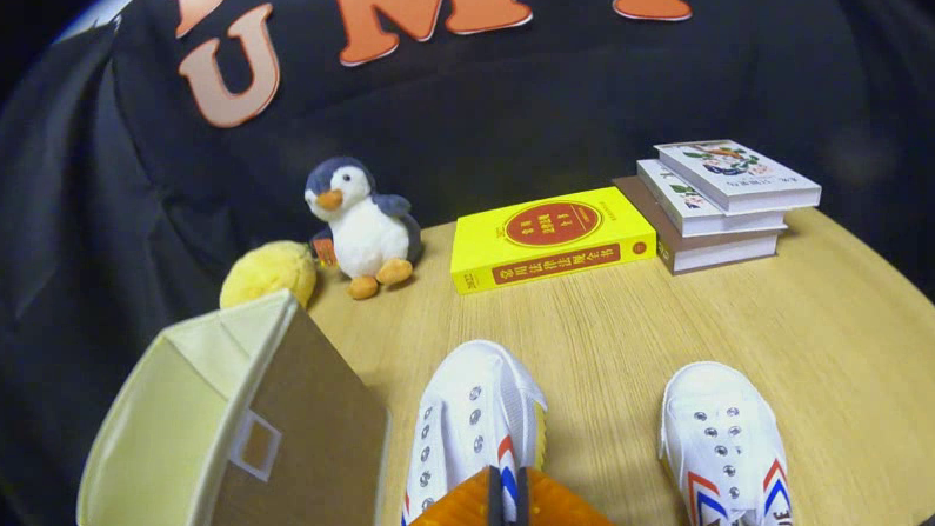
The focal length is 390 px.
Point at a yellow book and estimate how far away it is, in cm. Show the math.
Pixel: (553, 239)
Edge pixels: (452, 256), (645, 218)
Apparent size = sqrt((645 - 452)**2 + (256 - 218)**2) = 197 px
Actual size ~ 27.3 cm
Depth = focal length * actual size / apparent size = 390 * 27.3 / 197 = 54.0 cm
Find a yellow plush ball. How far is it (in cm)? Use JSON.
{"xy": [269, 272], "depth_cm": 50.3}
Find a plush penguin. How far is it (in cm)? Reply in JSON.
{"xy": [359, 227], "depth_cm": 52.1}
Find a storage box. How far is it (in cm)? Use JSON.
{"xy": [259, 463], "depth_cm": 17.0}
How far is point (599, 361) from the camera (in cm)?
35.9
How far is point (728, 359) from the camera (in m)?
0.314
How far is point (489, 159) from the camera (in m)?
0.708
